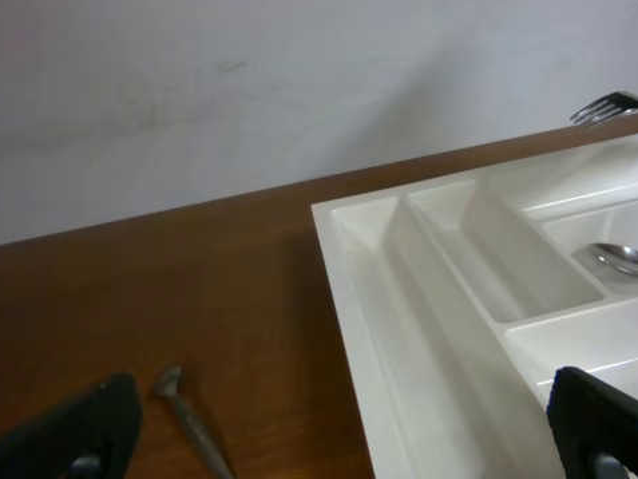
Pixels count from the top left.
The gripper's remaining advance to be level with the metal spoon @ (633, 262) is 244mm.
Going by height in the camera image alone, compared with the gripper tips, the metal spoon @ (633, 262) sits higher.
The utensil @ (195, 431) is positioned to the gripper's left.
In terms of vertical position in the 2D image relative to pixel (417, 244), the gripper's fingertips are further down.
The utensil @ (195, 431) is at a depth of 286mm.
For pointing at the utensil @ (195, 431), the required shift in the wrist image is down.
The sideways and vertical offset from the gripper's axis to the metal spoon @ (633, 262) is 238mm right and 103mm down.
